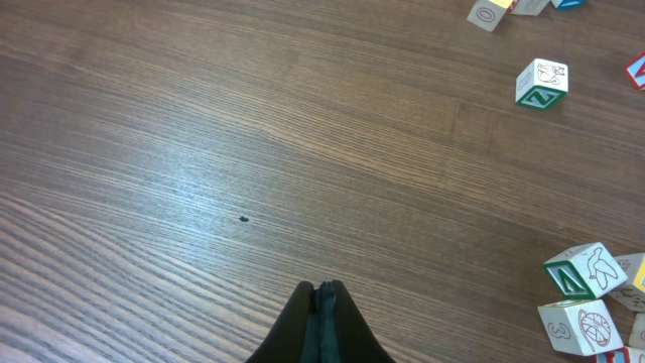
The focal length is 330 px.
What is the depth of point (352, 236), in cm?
26.0
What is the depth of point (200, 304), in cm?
23.9
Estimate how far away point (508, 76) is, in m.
0.32
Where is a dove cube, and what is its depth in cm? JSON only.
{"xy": [586, 272], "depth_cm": 22.6}
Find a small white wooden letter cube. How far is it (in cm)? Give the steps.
Location: (628, 293)
Endpoints: (626, 255), (626, 307)
Apparent size = 307 - 255 = 52 px
Physical size: about 3.9 cm
Depth = focal length * physical size / apparent size = 330 * 3.9 / 52 = 24.8 cm
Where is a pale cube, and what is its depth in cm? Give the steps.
Location: (542, 80)
Endpoints: (542, 59), (542, 109)
Apparent size = 109 - 59 = 50 px
Physical size: about 4.4 cm
Depth = focal length * physical size / apparent size = 330 * 4.4 / 50 = 29.0 cm
